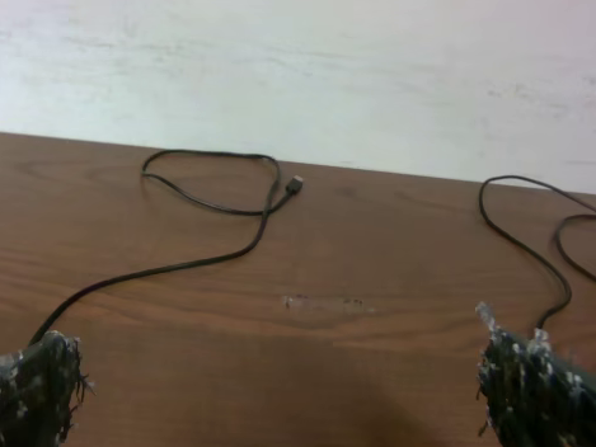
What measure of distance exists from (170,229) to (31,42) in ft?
1.145

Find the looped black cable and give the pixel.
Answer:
(183, 266)

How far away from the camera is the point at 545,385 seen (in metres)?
0.076

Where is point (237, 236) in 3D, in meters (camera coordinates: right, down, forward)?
(-0.065, 0.014, 0.435)

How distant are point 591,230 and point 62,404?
63.3cm

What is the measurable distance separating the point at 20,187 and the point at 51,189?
36mm

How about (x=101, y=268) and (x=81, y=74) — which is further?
(x=81, y=74)

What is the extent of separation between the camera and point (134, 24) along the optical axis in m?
0.519

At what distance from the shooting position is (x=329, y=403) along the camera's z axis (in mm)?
282

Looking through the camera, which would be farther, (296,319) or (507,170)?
(507,170)

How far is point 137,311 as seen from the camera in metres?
0.325

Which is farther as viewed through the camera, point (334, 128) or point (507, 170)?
point (507, 170)

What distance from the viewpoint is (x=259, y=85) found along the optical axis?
562 mm

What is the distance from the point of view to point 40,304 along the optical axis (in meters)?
0.316

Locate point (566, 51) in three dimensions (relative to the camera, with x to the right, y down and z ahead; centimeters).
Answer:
(34.4, -22.2, 55.3)

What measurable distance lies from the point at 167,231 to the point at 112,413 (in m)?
0.208

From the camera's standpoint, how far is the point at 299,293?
0.371 meters

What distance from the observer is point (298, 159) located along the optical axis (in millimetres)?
620
